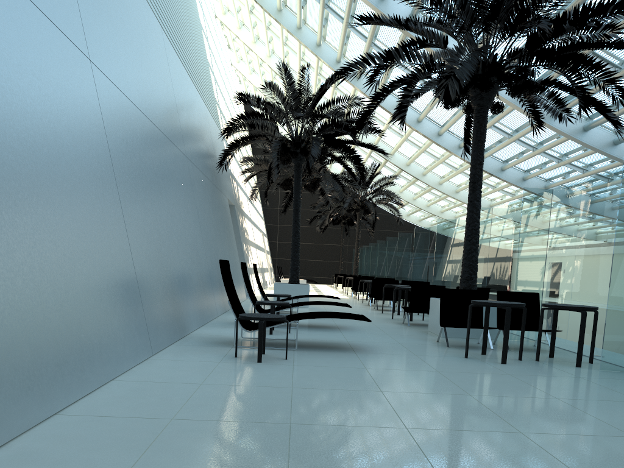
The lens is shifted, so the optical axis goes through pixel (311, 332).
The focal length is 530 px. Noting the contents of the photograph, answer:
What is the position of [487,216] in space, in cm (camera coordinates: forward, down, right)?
(1195, -263, 395)

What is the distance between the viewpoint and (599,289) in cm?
757

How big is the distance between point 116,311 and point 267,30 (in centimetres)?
2218

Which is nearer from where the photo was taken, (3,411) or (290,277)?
(3,411)

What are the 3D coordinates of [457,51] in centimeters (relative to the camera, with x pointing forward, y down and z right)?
(780, -413, 214)

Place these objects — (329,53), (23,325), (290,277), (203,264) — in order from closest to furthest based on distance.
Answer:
(23,325)
(203,264)
(290,277)
(329,53)

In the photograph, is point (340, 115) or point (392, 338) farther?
point (340, 115)

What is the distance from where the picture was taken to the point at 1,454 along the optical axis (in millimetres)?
2895

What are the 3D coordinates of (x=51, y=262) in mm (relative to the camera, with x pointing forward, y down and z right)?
(4005, -527, -1964)

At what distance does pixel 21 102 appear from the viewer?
3.97 meters

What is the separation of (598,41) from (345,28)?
446 inches

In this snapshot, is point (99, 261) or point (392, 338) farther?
point (392, 338)

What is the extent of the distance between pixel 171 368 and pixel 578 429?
12.3 feet

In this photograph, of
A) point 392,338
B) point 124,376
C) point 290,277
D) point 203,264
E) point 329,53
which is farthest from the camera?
point 329,53

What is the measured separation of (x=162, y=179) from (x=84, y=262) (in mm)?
3993

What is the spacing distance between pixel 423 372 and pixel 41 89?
452 cm

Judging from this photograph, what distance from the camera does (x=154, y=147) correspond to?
805 cm

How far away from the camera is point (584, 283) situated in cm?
799

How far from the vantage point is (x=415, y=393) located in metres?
4.87

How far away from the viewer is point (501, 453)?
3.32m

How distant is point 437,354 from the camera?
728 centimetres

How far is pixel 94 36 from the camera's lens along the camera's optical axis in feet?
19.8

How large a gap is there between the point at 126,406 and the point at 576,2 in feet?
38.2
